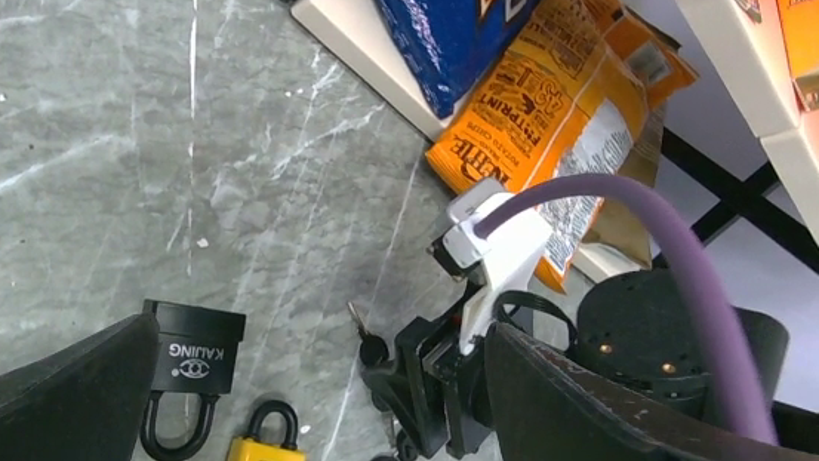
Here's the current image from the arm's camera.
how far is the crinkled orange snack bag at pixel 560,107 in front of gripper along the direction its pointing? 320 millimetres
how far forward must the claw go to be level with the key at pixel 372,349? 142 millimetres
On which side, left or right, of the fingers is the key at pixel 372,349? Right
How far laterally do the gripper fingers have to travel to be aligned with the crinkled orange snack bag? Right 179 millimetres
